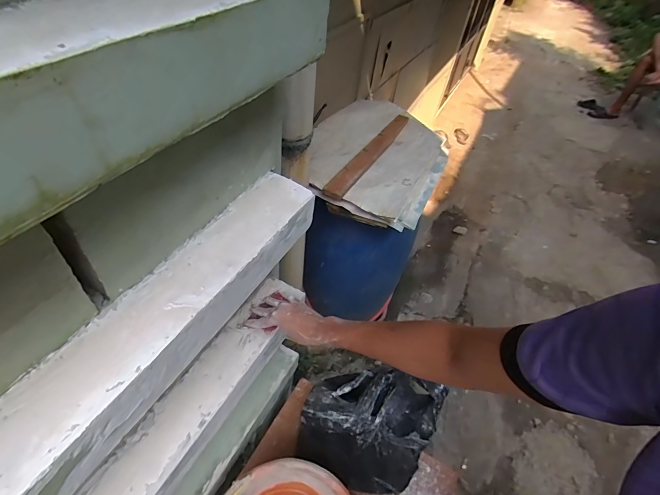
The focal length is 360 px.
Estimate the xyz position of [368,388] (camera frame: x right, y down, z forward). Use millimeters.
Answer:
(80, 290, 743)

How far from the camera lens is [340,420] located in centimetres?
73.1

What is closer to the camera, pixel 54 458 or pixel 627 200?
pixel 54 458

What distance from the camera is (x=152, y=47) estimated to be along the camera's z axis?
228mm

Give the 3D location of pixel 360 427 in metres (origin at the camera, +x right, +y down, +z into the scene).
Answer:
(0.065, 0.386, 0.772)

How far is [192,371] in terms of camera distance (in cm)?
63.4

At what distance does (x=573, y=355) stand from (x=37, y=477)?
0.448m

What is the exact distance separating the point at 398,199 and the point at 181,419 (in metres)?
0.689

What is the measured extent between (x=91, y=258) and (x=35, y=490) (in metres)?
0.197

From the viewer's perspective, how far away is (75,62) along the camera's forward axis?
19.0 cm

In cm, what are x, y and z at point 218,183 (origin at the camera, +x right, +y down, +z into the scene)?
(-14.8, -8.5, 47.6)

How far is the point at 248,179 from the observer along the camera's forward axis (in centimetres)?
54.8

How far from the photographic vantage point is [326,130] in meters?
1.183

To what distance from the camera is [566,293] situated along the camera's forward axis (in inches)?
71.80

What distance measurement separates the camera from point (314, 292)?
1.315 metres

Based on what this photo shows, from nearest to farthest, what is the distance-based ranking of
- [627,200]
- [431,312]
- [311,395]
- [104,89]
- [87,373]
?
[104,89], [87,373], [311,395], [431,312], [627,200]

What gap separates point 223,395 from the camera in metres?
0.618

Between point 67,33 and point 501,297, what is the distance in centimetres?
191.8

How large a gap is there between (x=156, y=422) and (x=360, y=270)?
81.7 centimetres

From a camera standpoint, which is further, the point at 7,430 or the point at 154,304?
the point at 154,304

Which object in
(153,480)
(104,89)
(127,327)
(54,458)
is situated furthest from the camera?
(153,480)

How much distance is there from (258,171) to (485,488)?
1310 millimetres

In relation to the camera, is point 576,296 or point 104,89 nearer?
point 104,89
